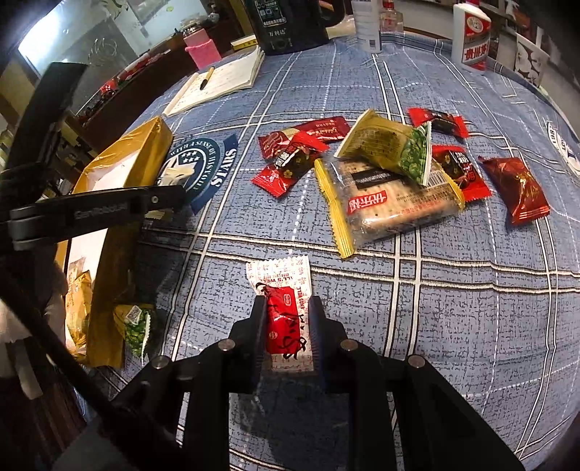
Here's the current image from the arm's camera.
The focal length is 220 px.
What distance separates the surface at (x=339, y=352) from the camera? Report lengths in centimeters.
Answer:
7.4 cm
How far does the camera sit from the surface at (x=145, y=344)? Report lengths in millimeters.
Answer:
126 mm
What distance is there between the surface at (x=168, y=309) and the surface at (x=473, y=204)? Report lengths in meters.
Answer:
0.254 m
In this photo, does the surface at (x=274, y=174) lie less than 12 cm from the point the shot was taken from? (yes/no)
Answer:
No
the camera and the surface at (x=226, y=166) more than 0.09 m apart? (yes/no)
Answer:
Yes
